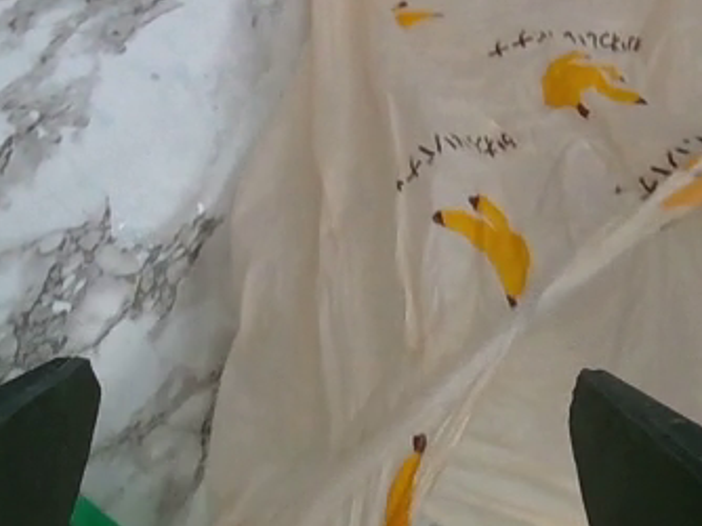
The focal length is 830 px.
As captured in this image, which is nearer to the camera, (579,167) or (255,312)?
(579,167)

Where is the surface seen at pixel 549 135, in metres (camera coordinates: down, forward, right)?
(-0.053, 0.347, 0.084)

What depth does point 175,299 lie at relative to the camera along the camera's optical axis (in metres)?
0.410

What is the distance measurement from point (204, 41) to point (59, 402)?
0.350 m

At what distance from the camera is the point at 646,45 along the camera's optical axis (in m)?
0.385

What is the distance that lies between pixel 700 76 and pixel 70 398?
1.060 feet

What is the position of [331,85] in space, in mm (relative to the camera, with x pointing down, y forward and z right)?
(-84, 395, -9)

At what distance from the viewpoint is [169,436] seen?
0.392 meters

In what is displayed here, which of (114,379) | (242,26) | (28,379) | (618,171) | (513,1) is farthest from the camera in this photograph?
(242,26)

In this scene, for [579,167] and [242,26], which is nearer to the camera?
[579,167]

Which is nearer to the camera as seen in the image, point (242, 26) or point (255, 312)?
point (255, 312)

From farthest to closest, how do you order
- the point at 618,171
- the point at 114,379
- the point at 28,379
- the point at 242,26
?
the point at 242,26 > the point at 114,379 > the point at 618,171 > the point at 28,379

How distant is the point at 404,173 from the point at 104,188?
16.1 centimetres

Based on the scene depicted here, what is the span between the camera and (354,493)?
0.821 feet

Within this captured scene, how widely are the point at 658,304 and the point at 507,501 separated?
12.2 cm

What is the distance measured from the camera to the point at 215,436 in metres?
0.396

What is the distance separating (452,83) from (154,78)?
0.529ft

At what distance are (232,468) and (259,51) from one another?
0.746 ft

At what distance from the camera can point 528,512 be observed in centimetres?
36.2

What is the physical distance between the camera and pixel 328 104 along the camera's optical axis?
38.8 cm

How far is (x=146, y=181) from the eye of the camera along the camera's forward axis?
418 mm

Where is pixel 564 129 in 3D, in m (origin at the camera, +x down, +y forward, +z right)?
(-0.056, 0.349, 0.090)

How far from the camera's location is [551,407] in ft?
1.249
